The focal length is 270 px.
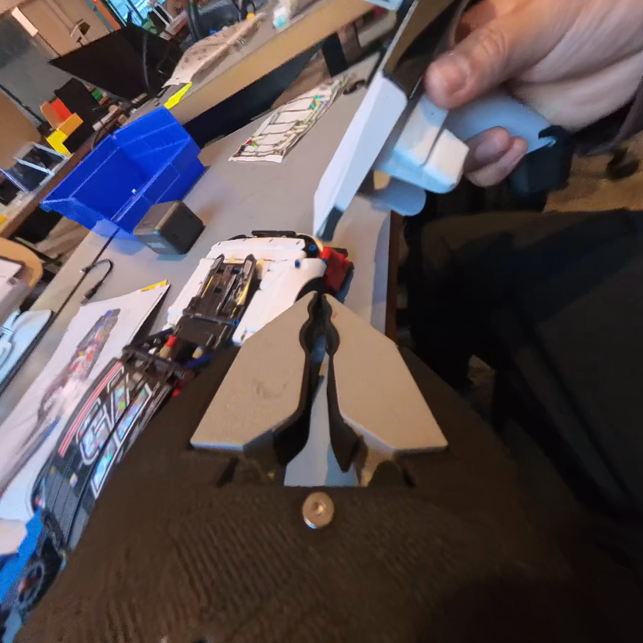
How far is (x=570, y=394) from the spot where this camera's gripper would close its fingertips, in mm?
201

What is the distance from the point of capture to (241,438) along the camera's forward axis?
2.60 inches

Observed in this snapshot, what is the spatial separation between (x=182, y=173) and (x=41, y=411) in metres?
0.410

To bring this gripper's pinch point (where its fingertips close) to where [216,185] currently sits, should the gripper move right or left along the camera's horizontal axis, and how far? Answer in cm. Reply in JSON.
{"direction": "left", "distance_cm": 17.5}

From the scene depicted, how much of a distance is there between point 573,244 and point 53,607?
0.337m

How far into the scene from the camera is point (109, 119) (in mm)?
1725

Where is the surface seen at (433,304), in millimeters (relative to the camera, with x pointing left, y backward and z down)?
(-143, -346, -22)

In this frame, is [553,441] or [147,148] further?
[147,148]

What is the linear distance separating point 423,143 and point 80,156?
2.198 metres

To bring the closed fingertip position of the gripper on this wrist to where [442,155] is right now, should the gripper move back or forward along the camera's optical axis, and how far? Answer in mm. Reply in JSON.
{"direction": "back", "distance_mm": 28}

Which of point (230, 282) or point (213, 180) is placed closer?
point (230, 282)

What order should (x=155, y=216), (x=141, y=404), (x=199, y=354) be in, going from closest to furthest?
(x=141, y=404), (x=199, y=354), (x=155, y=216)

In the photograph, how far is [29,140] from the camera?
1.459m

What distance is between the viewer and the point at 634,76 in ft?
0.443

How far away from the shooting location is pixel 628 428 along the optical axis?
170 millimetres

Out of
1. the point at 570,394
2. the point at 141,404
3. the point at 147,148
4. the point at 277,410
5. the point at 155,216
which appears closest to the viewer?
the point at 277,410

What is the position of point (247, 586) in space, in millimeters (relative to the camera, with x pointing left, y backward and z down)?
(11, -41, 40)

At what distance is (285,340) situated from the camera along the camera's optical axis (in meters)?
0.098

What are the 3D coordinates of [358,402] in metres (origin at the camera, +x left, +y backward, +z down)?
(-0.010, -0.075, 0.022)

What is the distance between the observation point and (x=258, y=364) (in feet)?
0.288

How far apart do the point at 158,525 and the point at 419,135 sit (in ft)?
0.515

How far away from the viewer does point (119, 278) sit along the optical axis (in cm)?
43.7

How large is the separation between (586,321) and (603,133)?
124 mm

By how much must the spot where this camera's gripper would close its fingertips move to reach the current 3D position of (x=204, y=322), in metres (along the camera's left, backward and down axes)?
(0.078, -0.028, 0.016)

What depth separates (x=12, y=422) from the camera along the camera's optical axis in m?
0.321

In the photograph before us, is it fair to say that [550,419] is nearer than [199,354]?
No
